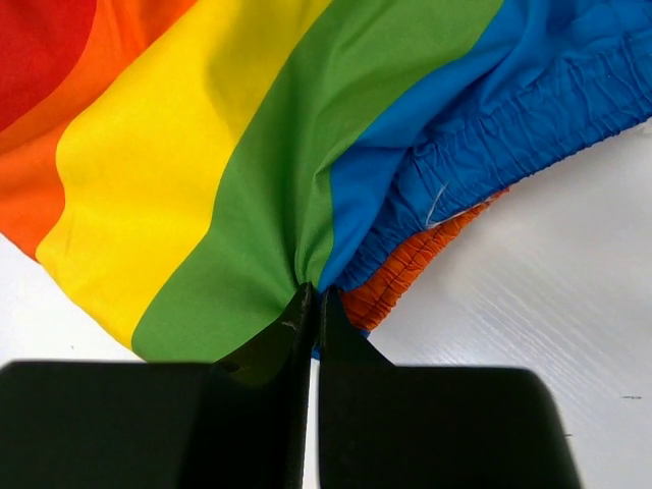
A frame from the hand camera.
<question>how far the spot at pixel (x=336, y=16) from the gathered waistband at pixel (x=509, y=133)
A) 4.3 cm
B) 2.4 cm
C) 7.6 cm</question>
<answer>C)</answer>
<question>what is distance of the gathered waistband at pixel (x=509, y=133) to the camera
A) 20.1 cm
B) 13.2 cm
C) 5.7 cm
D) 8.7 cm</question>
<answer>B)</answer>
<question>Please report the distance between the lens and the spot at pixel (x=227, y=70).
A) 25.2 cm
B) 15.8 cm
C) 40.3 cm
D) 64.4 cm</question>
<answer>B)</answer>
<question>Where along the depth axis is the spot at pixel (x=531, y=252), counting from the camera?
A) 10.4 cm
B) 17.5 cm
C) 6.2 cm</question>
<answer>B)</answer>
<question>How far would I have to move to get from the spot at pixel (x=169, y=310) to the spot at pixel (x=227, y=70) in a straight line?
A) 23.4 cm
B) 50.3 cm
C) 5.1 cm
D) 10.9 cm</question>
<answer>D)</answer>
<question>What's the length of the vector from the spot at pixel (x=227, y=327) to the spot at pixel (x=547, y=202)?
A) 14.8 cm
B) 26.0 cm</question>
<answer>A)</answer>
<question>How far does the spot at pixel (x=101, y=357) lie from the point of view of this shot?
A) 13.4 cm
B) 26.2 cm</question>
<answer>B)</answer>
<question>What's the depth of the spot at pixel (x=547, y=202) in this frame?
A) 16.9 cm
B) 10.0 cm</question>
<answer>A)</answer>
